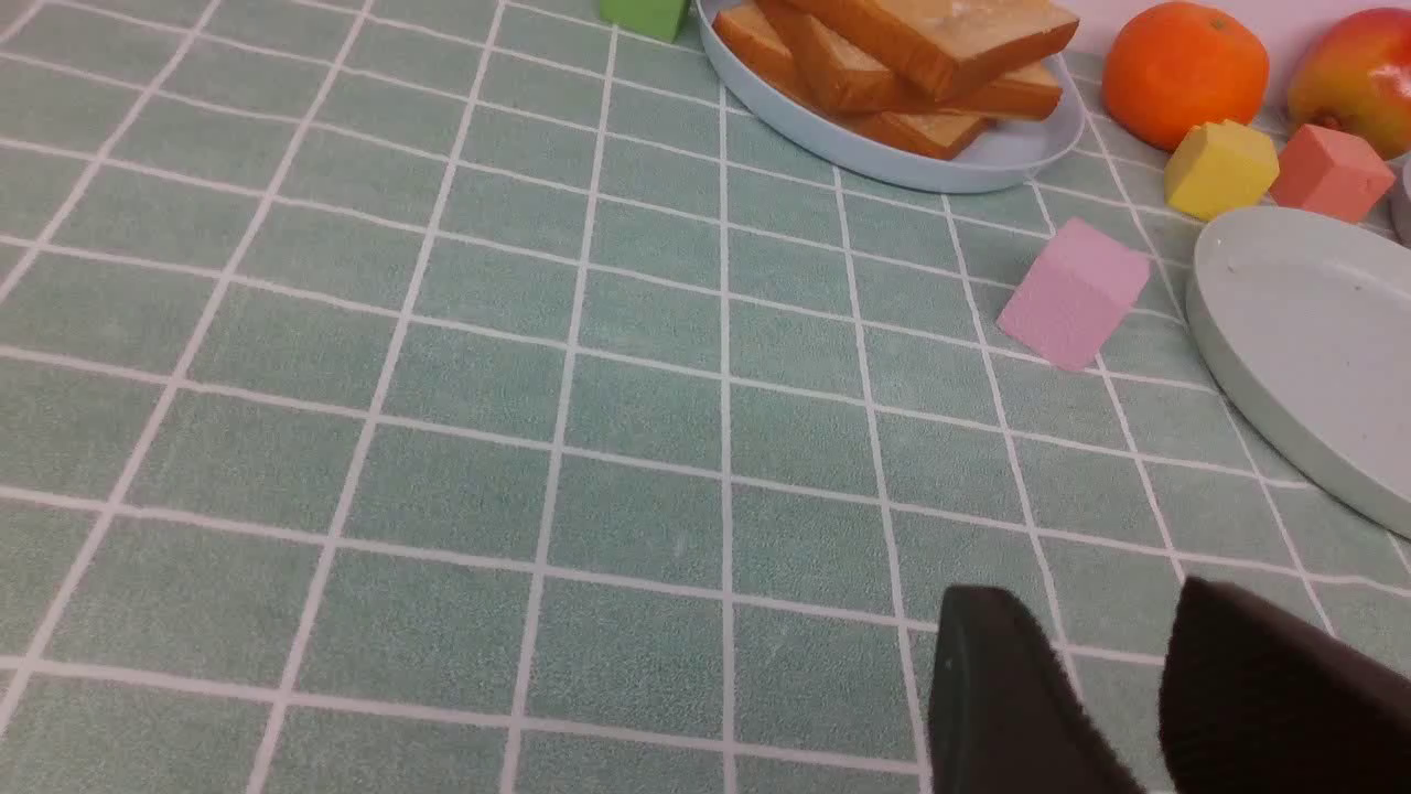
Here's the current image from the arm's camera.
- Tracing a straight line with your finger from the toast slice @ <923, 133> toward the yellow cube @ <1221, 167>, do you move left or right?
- Right.
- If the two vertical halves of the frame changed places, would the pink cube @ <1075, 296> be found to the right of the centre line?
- No.
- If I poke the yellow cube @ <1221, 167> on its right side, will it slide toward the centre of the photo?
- Yes.
